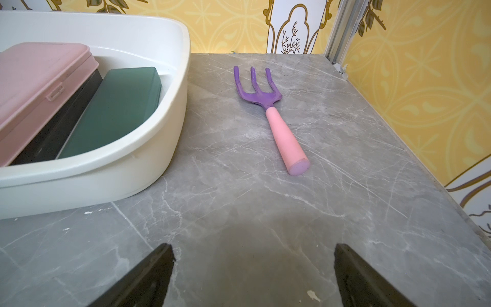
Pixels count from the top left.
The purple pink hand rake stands 25 mm high.
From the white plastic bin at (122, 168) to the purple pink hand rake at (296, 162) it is 160 mm.
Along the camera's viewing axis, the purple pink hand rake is 190 mm out.
